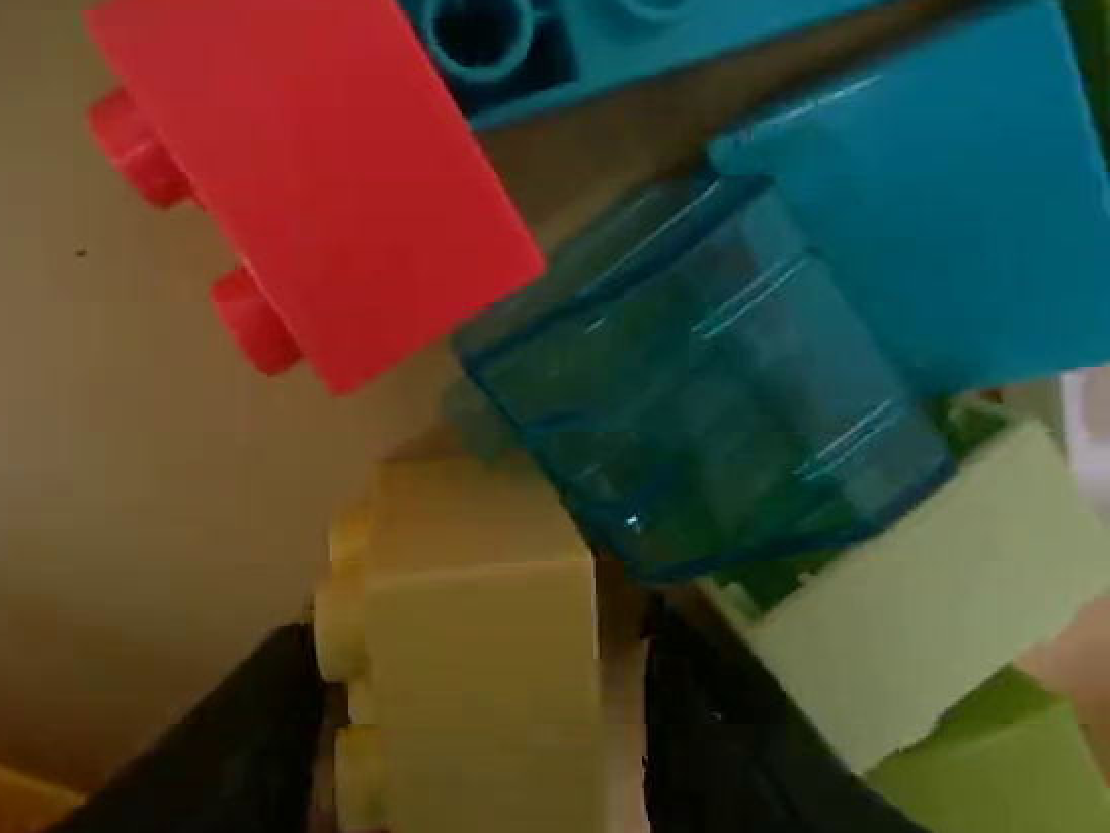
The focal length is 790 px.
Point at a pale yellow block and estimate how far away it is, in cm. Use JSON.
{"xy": [481, 694], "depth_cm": 6.4}
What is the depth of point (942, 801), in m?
0.076
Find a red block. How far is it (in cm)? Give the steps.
Pixel: (321, 124)
Opposite edges: (204, 210), (433, 67)
Size in the image = sqrt((433 - 204)^2 + (210 - 67)^2) = 270 px
Physical size ≈ 1.9 cm
Depth = focal length * physical size / size in the image = 790 * 1.9 / 270 = 5.6 cm
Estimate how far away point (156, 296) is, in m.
0.087
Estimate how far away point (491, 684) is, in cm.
6.4
